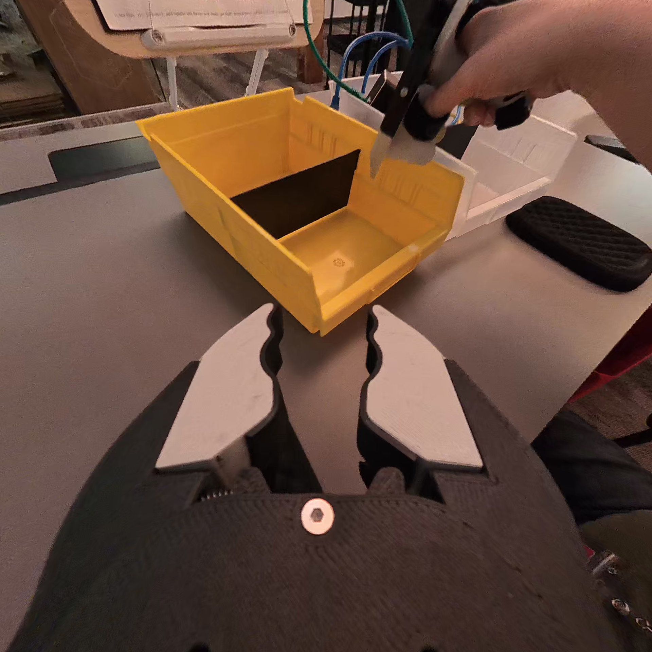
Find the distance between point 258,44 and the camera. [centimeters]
39.8 centimeters
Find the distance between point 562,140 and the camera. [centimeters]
37.7 centimeters
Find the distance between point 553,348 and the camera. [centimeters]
29.5 centimeters
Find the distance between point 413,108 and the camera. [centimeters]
24.3 centimeters
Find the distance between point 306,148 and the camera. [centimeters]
40.0 centimeters
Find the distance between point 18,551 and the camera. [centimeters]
17.4 centimeters
